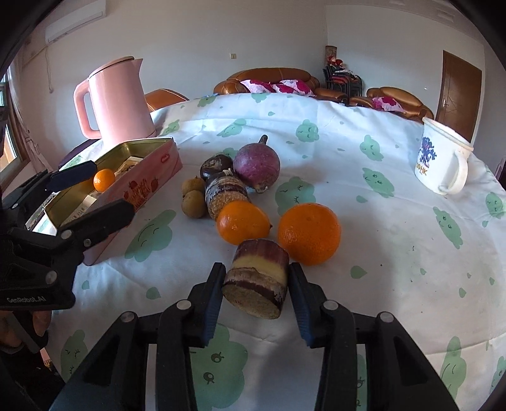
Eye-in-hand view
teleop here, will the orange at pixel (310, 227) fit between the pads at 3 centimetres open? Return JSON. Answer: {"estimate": false}
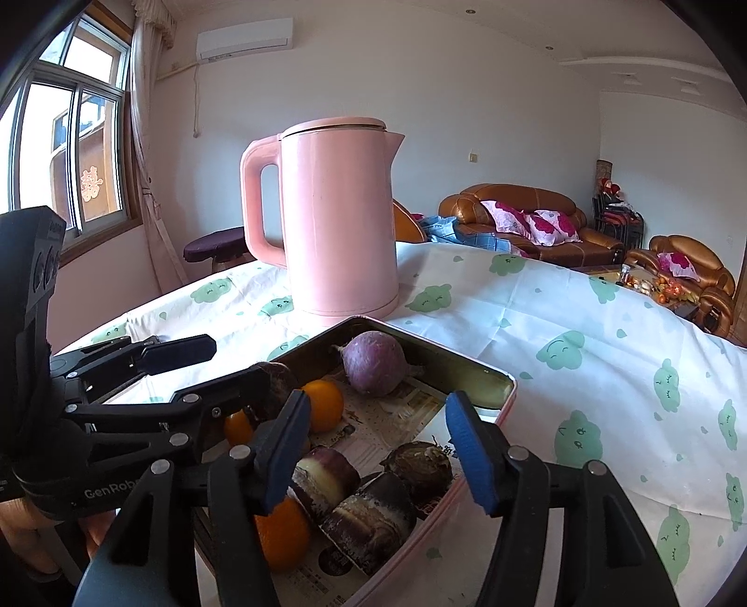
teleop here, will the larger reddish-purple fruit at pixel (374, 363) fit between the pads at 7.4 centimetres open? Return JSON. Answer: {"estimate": true}
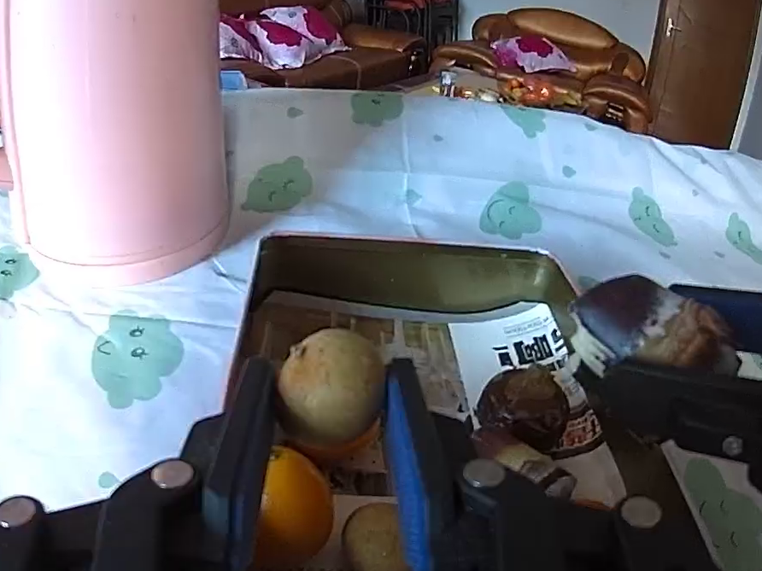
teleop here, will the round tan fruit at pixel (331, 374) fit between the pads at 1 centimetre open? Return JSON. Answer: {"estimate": false}
